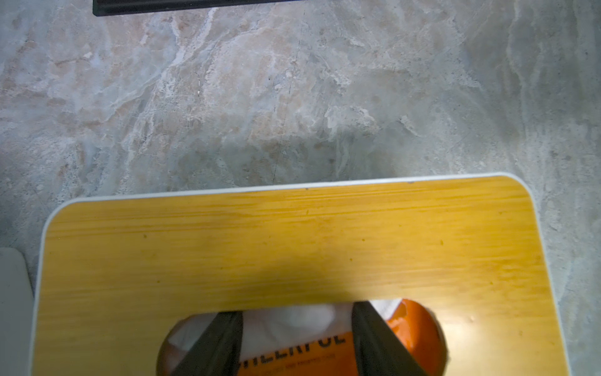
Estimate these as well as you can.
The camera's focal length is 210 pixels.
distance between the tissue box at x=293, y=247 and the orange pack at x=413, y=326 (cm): 6.1
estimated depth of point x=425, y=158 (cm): 18.9
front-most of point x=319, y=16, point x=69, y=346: point x=69, y=346
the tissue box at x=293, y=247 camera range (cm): 8.8
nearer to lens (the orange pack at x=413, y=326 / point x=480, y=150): orange pack at x=413, y=326
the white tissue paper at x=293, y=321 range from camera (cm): 8.9
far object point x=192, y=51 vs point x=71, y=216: point x=192, y=51
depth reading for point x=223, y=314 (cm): 8.3
